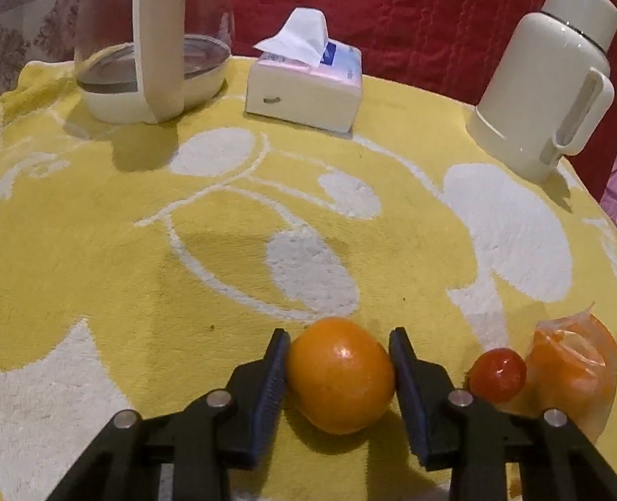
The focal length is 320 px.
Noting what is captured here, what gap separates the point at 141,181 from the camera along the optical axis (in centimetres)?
17.7

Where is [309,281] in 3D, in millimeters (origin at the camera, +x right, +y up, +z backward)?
(0, -15, -156)

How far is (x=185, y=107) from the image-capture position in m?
0.237

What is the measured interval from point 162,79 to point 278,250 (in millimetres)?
134

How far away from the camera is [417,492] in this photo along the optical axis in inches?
3.81

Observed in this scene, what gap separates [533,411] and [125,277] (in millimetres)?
204

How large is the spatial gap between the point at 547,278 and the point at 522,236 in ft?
0.133

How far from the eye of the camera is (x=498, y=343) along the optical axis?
150 millimetres

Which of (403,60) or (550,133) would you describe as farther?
(403,60)

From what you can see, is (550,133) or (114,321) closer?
(114,321)

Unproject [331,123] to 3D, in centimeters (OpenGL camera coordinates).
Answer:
(1.8, 10.5, -25.2)

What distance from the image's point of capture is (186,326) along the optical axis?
130 mm

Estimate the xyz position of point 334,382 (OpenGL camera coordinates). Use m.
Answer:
(0.008, -0.042, -0.098)

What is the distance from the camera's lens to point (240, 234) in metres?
0.165

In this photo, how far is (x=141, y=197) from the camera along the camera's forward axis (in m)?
0.169

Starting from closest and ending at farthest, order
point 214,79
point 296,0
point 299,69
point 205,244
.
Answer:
point 205,244 < point 299,69 < point 214,79 < point 296,0

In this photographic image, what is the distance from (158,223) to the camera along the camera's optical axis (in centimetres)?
16.0

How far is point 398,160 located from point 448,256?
3.87 inches

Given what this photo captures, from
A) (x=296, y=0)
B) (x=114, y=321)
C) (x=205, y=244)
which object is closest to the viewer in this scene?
(x=114, y=321)

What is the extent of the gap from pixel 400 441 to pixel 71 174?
24.1 cm

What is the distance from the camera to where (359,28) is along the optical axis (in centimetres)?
61.4

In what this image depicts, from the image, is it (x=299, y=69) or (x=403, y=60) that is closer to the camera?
(x=299, y=69)

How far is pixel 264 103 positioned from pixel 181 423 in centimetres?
24.0
